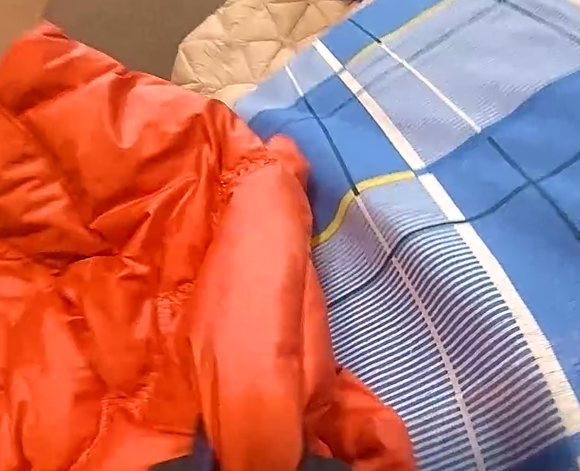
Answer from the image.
Query: Please report the distance between the lens and the spot at pixel <495, 212>. Roughly is fine.
Result: 17 centimetres
Query: Please report the distance between the lens and the spot at pixel <410, 285>. Roughly is fine.
Result: 18 centimetres
Query: Please report the distance between the lens and the spot at pixel <439, 113>. Roughly is fine.
Result: 23 centimetres
Query: Please report the distance between the lens and the spot at pixel <399, 101>. Roughly is fine.
Result: 26 centimetres
Query: Please report the distance between the lens and the spot at pixel <564, 346>. Roughly is fine.
Result: 12 centimetres
Query: Please report the distance between the lens and the spot at pixel <106, 23>. Roughly is fine.
Result: 88 centimetres
